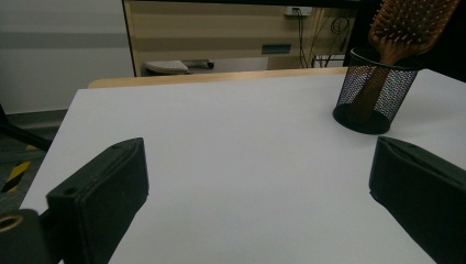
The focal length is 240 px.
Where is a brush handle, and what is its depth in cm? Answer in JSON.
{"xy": [364, 101], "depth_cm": 31.9}
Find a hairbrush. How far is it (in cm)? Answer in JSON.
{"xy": [408, 24], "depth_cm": 31.1}
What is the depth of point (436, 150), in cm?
31.3
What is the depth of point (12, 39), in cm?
109.9
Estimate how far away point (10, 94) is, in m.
1.214
